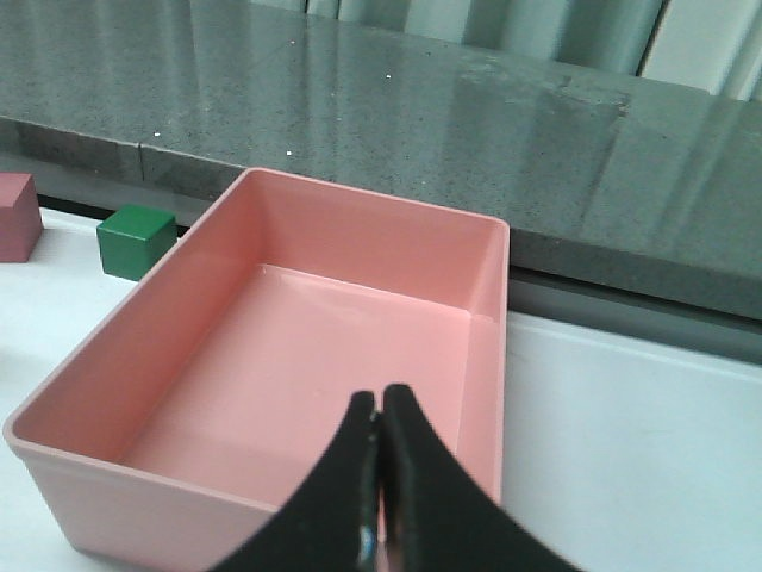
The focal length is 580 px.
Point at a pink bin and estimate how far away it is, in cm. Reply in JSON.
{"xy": [307, 292], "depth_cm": 55.5}
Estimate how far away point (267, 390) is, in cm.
44.8
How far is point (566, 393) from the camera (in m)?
0.501
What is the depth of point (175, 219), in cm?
55.3
